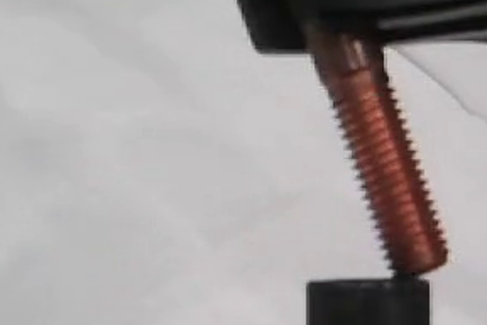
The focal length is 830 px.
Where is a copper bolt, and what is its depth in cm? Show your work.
Location: (350, 68)
Edges: (339, 34), (428, 271)
Size in pixels = sqrt((428 - 339)^2 + (271 - 34)^2) = 253 px
True size: about 3.4 cm
Depth = focal length * true size / size in pixels = 830 * 3.4 / 253 = 11.2 cm
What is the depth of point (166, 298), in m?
0.481
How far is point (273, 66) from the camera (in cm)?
71.2
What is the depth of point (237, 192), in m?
0.576
